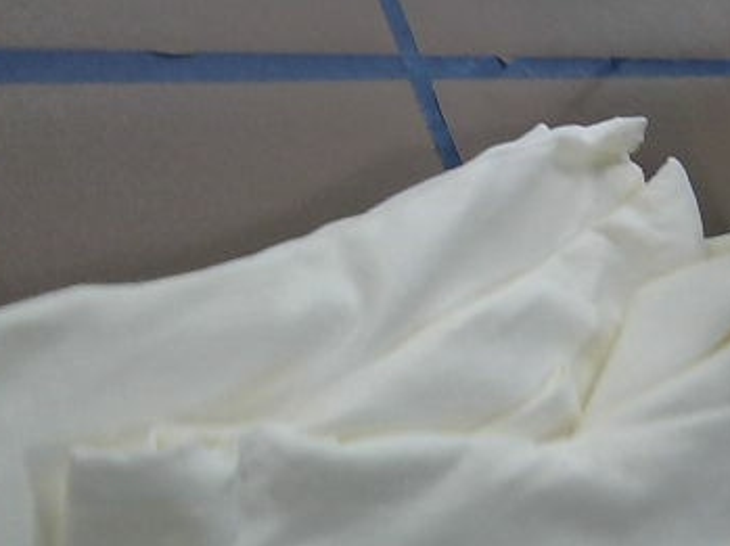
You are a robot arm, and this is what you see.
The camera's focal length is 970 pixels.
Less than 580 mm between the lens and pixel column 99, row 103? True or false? true
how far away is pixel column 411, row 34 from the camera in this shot 358 mm.
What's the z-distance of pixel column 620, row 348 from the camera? Looks like 333 mm.
